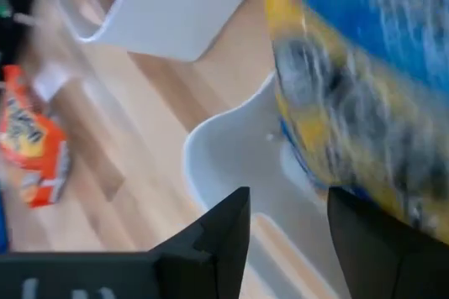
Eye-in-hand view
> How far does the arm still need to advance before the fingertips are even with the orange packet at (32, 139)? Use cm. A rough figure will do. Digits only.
18
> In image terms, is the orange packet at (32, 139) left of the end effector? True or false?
true
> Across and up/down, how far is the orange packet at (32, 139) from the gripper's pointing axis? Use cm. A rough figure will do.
26 to the left and 3 down
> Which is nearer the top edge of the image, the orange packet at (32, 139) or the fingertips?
the orange packet at (32, 139)
